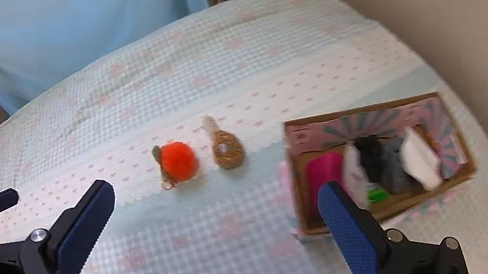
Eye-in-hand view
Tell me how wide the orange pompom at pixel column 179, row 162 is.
The real width of the orange pompom at pixel column 179, row 162 is roughly 2.6 inches.
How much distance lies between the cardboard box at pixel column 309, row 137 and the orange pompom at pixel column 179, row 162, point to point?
Between the cardboard box at pixel column 309, row 137 and the orange pompom at pixel column 179, row 162, the distance is 9.2 inches.
